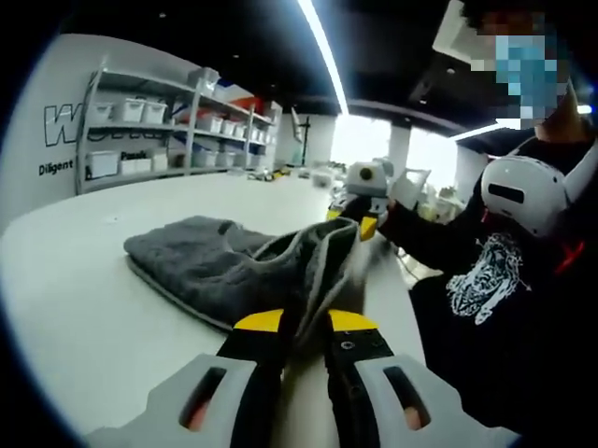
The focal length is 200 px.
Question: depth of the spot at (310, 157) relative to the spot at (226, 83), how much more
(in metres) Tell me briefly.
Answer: It's 2.72 m farther away.

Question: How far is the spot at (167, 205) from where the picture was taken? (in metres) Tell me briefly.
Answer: 0.45 m, roughly.

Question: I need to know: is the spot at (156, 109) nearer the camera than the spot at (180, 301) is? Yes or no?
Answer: no

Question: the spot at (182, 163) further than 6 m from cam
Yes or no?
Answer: no

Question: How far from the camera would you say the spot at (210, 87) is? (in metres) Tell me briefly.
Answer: About 2.18 m.

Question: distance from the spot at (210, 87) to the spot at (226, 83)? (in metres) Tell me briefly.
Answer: ~1.32 m

